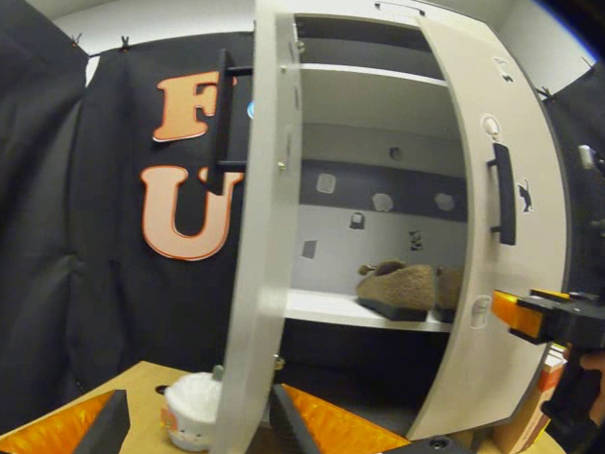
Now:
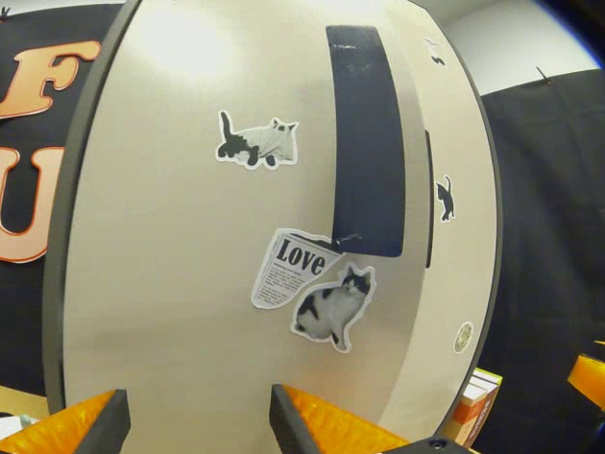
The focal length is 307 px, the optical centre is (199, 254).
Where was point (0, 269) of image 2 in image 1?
[172, 266]
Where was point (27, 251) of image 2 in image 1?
[200, 251]
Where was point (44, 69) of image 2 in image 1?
[190, 97]
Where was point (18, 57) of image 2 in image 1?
[161, 85]
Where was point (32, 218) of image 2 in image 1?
[203, 223]
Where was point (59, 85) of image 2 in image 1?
[208, 112]
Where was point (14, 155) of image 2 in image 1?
[182, 172]
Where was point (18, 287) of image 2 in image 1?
[187, 282]
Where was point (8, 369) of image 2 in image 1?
[167, 353]
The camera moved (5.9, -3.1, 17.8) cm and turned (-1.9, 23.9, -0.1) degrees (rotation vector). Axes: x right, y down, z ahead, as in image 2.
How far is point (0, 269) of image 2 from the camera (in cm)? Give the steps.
Match in image 1: (172, 266)
Lens distortion: too large to triangulate
Depth ≈ 75.3 cm
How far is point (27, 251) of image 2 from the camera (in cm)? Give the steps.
Match in image 1: (200, 251)
Lens distortion: too large to triangulate
Depth ≈ 76.4 cm
